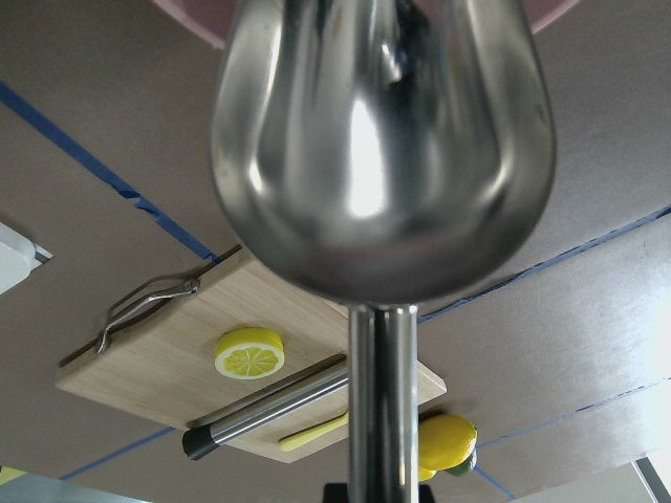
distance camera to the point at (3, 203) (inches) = 12
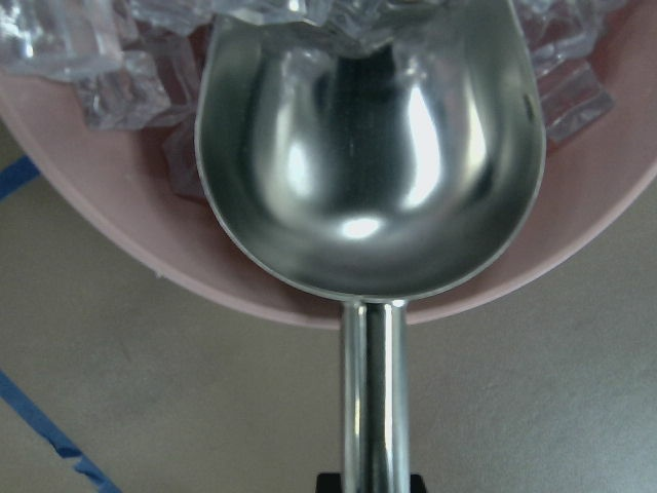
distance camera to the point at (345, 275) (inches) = 5
